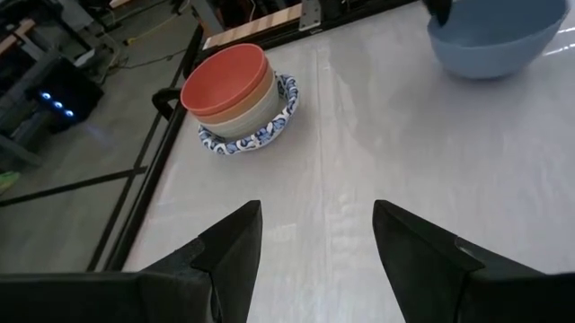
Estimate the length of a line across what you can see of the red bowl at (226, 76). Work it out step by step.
Real size ≈ 16.2 cm
Opposite edges: (184, 105), (264, 53)
Apparent size = √((264 - 184)² + (105 - 53)²) = 95 px
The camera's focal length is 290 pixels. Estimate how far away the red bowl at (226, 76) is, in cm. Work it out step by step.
Distance = focal length × real size / apparent size = 290 × 16.2 / 95 = 49.5 cm
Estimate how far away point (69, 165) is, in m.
2.697
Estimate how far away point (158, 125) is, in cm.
262.1
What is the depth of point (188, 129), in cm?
68.5
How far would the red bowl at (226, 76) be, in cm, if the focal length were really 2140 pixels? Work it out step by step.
Distance = focal length × real size / apparent size = 2140 × 16.2 / 95 = 364.9 cm
